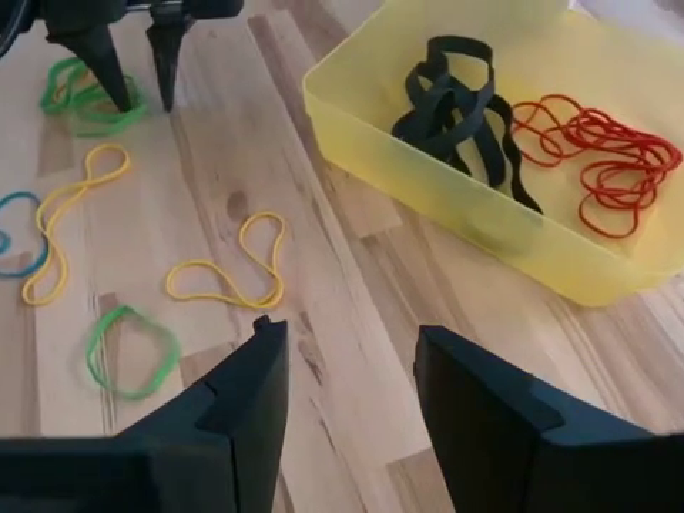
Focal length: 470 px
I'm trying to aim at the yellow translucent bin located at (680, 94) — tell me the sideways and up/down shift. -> Jog 11 inches to the right and 2 inches up.
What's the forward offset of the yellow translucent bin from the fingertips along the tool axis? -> About 11 inches, forward only.
